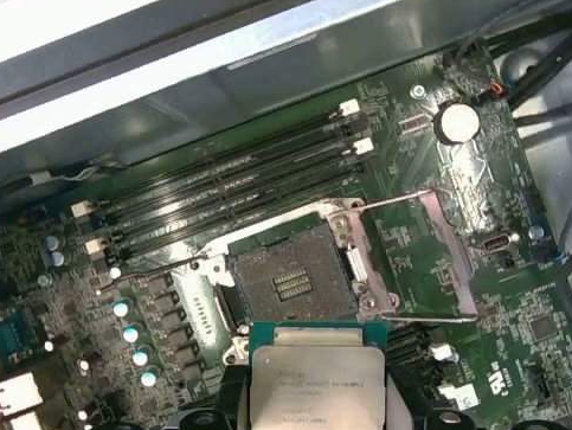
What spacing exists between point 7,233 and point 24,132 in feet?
0.605

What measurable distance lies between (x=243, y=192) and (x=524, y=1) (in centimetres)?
16.2

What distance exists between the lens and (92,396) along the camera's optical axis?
0.267m

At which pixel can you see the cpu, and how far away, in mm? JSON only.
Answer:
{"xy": [315, 402], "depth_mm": 152}

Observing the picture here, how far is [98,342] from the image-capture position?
0.266 meters

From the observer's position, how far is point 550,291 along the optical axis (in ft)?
0.850

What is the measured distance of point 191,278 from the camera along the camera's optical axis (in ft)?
0.857

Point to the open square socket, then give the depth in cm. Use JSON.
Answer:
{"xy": [288, 284], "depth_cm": 25.8}

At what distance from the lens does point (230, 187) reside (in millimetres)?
256

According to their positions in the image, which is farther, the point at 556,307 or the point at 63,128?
the point at 556,307

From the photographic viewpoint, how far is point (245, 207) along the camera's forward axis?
0.842ft

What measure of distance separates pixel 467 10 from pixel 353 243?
0.407 ft

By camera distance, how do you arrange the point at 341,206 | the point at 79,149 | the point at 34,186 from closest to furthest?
the point at 79,149
the point at 34,186
the point at 341,206

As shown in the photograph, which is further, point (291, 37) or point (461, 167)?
point (461, 167)

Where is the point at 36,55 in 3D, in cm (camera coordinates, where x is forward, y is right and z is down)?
(10.4, -5.6, -3.6)

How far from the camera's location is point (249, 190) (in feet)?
0.839

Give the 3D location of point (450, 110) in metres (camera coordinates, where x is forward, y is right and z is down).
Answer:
(0.247, 0.087, -0.055)

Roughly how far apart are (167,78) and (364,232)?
0.168 metres

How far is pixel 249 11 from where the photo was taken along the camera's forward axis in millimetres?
104
